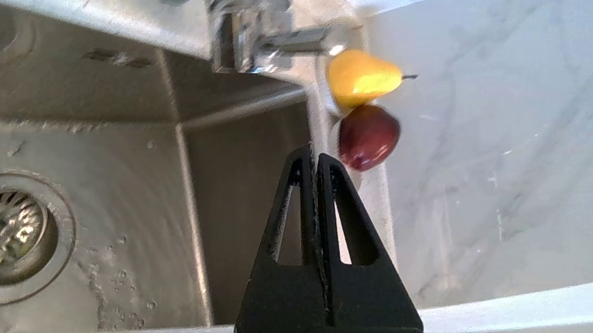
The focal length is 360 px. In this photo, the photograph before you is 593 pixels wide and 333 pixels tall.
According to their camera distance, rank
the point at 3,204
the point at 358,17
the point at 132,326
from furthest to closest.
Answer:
1. the point at 358,17
2. the point at 132,326
3. the point at 3,204

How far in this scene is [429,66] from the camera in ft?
1.77

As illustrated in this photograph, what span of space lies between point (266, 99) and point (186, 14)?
23.0 cm

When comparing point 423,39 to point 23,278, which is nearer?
point 23,278

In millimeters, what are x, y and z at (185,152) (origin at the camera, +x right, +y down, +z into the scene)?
(-172, -21, 551)

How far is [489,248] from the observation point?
1.683ft

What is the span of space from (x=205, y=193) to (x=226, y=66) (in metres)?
0.36

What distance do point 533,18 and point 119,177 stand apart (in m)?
0.57

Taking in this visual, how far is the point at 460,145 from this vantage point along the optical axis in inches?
20.66

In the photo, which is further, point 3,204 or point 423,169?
point 423,169

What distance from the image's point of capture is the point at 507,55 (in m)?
0.50

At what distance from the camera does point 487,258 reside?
1.688 feet

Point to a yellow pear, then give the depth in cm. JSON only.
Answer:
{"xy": [361, 76], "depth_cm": 48.9}

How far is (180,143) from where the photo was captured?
0.55 metres

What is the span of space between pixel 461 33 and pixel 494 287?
35.8 cm

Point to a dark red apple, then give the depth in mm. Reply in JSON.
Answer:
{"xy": [368, 136], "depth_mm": 479}

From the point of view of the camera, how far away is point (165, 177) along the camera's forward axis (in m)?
0.52

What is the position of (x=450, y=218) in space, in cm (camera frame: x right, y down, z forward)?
(22.3, 7.7, 53.3)

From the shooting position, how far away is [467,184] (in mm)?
523
